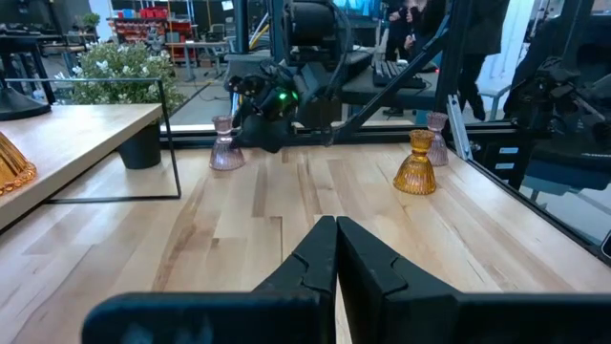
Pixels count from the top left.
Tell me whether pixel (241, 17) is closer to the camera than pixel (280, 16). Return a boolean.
False
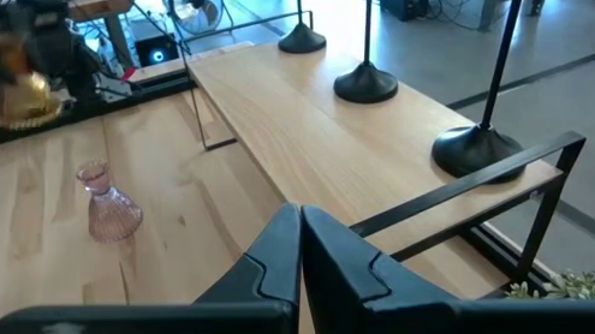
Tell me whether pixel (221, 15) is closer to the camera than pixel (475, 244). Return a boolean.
False
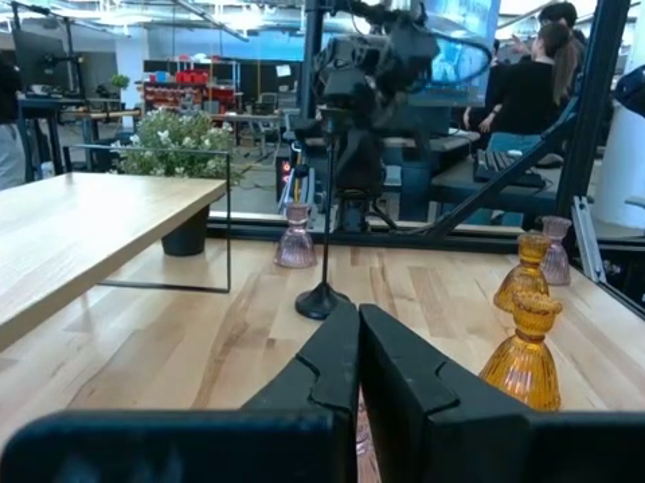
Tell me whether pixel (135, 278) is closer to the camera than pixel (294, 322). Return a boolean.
False
